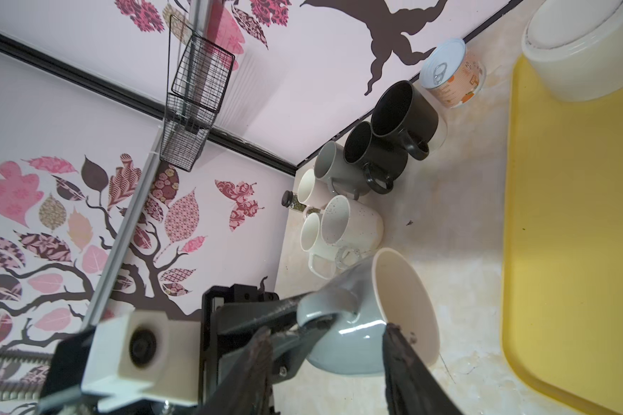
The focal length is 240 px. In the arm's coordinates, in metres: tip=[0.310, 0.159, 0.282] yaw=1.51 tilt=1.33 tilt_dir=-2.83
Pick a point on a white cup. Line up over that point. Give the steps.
White cup: pixel (352, 227)
Where the gripper would land: (566, 370)
Gap right in the picture ≈ -0.165 m
Gap up in the picture ≈ 0.196 m
Picture right, in the arm's axes = (cos(yaw), sin(yaw)) = (cos(1.51), sin(1.51)) = (0.061, 0.998)
Picture up, in the arm's axes = (-sin(yaw), cos(yaw)) = (-0.998, 0.061)
Move = gap right × picture right + gap up × picture up = -0.165 × (0.061, 0.998) + 0.196 × (-0.998, 0.061) = (-0.206, -0.153) m
New position = tip + move = (0.310, 0.159) + (-0.206, -0.153) = (0.104, 0.006) m
Distance to move = √((-0.206)² + (-0.153)²) = 0.257 m
Lined up before the move (within 0.02 m)? 0.257 ≥ 0.02, so no
